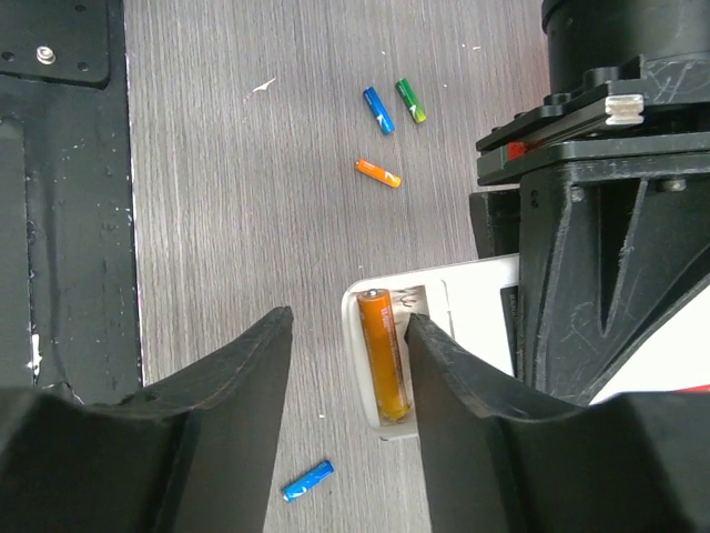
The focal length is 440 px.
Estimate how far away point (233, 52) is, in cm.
34.1
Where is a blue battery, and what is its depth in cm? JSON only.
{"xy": [371, 94], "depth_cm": 38.2}
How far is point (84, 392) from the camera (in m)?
0.280
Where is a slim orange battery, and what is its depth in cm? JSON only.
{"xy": [373, 302], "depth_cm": 13.0}
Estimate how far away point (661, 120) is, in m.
0.112
